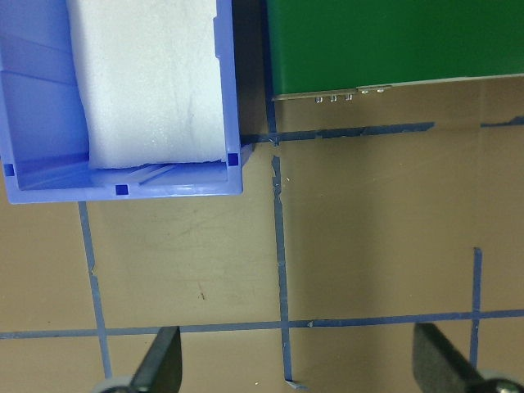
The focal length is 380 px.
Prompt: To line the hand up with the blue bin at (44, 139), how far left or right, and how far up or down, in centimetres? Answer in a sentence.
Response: The in-plane displacement between the gripper axis and the blue bin at (44, 139) amounts to 22.0 centimeters left and 9.0 centimeters up.

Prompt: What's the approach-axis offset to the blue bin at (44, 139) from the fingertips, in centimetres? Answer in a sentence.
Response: The axial distance from the jaws to the blue bin at (44, 139) is 20.6 centimeters.

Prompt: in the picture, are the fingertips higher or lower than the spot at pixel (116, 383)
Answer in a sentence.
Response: In the picture, the fingertips appear higher than the spot at pixel (116, 383).

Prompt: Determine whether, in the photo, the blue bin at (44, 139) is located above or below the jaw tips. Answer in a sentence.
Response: The blue bin at (44, 139) appears above the jaw tips in the photo.

